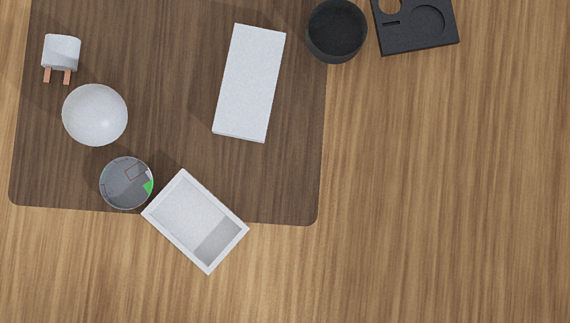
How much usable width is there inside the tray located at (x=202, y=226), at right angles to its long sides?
5 cm
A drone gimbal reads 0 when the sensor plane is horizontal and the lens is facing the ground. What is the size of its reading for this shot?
6 deg
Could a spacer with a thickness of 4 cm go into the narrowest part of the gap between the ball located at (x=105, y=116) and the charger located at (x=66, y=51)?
no
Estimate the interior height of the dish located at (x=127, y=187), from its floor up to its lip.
1 cm
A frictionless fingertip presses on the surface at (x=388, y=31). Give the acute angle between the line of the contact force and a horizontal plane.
90 deg
